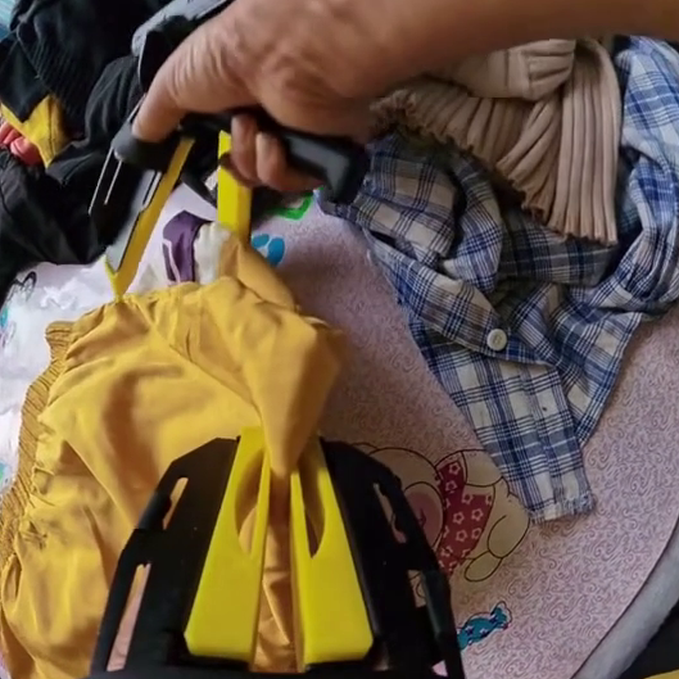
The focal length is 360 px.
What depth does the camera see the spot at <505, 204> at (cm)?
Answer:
I'd estimate 37.4 centimeters.
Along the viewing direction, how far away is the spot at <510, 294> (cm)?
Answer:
Depth: 39.1 centimeters.
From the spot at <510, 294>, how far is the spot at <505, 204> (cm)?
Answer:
About 9.7 centimeters apart.
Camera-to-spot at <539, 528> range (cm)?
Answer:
Close to 31.9 centimeters.
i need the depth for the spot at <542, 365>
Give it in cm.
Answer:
36.5 centimeters.
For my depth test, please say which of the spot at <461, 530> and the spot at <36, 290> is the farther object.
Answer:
That's the spot at <36, 290>.
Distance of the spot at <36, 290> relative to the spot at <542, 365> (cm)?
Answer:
90.2 centimeters
